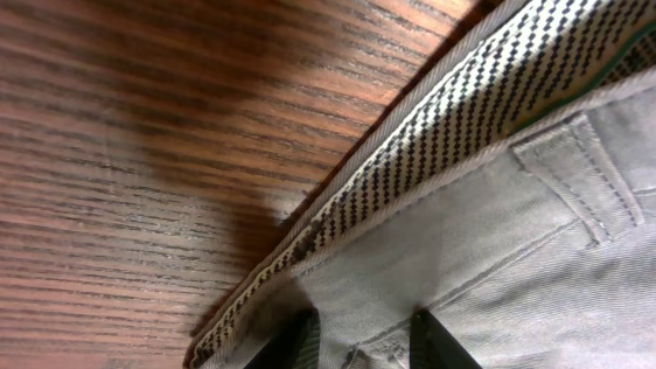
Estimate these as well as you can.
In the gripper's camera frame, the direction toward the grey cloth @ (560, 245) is up.
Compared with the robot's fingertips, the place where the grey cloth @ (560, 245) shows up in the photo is higher.
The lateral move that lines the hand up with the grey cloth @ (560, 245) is 5.2 centimeters right.
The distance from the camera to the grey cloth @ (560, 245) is 10.0 centimeters.
